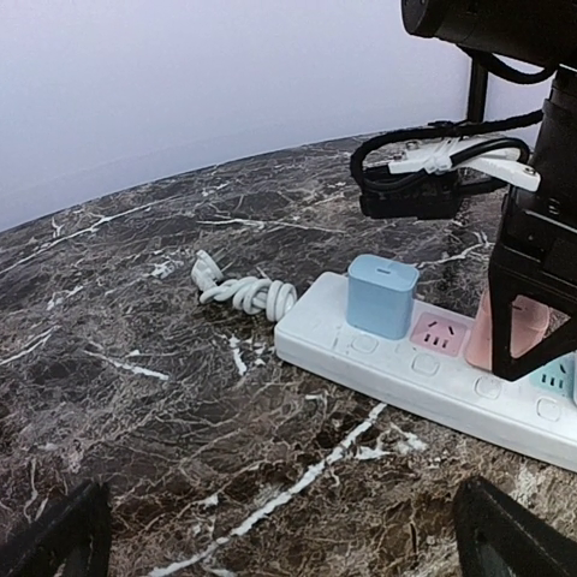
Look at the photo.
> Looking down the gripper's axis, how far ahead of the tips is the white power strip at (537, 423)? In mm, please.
86 millimetres
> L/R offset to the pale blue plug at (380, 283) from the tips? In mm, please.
57 millimetres right
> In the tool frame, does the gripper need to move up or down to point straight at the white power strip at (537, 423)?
down
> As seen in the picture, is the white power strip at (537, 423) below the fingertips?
no
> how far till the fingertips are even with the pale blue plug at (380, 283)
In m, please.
0.159 metres
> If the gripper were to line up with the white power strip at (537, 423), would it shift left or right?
right
